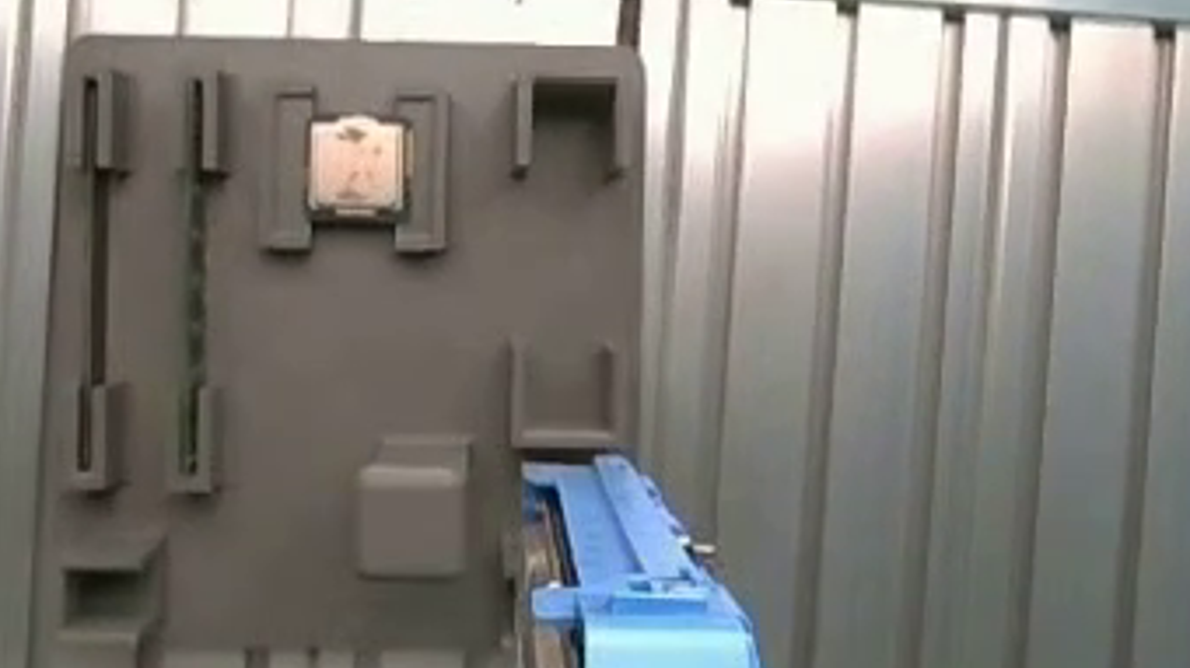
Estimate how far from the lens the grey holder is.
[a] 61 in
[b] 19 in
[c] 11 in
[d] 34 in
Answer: [b] 19 in
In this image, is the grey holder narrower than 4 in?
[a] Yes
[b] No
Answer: [b] No
